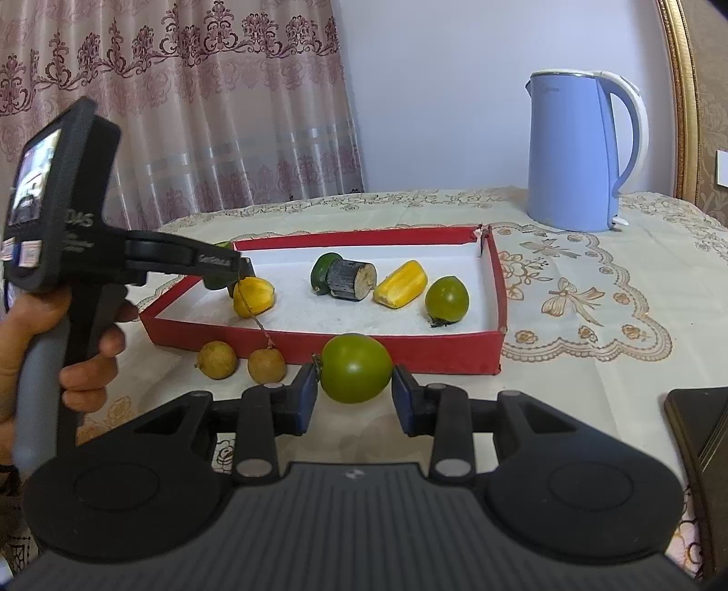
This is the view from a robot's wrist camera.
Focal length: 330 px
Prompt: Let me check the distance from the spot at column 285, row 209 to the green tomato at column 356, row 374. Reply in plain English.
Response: The direct distance between the spot at column 285, row 209 and the green tomato at column 356, row 374 works out to 63.0 centimetres.

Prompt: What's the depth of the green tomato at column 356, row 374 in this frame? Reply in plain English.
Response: From the lens, the green tomato at column 356, row 374 is about 13.5 centimetres away.

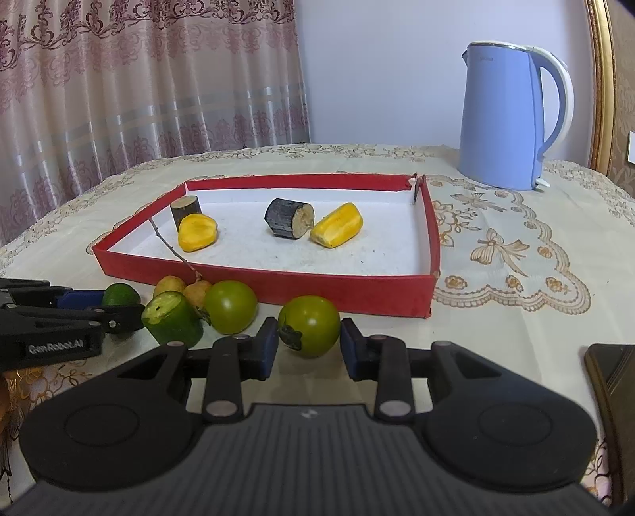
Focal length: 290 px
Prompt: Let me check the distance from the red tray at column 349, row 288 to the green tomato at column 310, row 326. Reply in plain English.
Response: The direct distance between the red tray at column 349, row 288 and the green tomato at column 310, row 326 works out to 5.6 centimetres.

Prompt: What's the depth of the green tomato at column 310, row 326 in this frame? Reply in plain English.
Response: From the lens, the green tomato at column 310, row 326 is about 13.3 centimetres away.

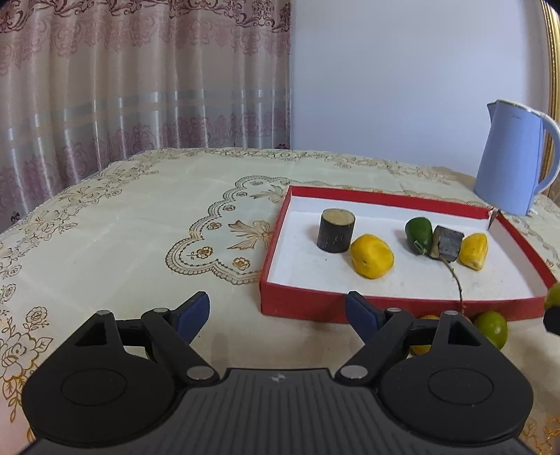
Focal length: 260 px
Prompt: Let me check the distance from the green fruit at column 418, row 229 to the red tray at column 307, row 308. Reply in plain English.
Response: The direct distance between the green fruit at column 418, row 229 and the red tray at column 307, row 308 works out to 16.4 centimetres.

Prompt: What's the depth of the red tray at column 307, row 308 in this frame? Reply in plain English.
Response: From the lens, the red tray at column 307, row 308 is about 18.0 centimetres away.

